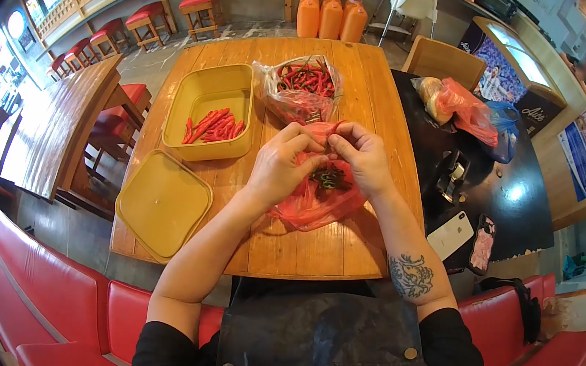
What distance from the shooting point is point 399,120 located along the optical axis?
43.2cm

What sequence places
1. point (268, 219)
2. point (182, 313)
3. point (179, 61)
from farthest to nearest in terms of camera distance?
point (179, 61) > point (268, 219) > point (182, 313)

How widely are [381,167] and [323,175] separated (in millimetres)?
120

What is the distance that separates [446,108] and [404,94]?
6.28 inches

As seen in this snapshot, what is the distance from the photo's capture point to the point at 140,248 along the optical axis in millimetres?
331

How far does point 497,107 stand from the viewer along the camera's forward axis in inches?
14.88

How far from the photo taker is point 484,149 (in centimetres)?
49.1

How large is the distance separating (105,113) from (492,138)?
1.523m

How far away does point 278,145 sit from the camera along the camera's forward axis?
269mm

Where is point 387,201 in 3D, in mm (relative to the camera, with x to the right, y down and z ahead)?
(122, 24, 275)

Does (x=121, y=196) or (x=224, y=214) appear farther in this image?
(x=121, y=196)

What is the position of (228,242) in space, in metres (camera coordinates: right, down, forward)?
(-0.085, 0.077, 0.279)

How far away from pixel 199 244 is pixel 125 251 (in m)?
0.212

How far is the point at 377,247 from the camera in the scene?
0.337m

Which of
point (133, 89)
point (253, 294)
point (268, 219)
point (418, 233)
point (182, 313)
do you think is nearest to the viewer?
point (182, 313)

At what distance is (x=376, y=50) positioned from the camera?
1.752 ft

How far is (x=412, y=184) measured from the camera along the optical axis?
0.380 metres

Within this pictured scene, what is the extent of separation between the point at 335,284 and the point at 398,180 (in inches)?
12.19

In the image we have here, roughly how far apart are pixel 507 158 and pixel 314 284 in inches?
25.17

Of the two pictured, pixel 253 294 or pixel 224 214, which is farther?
pixel 253 294

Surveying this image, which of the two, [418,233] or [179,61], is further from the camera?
[179,61]

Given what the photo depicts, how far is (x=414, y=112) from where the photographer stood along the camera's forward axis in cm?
57.7

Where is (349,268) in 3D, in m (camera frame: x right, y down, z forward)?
(0.088, 0.134, 0.327)
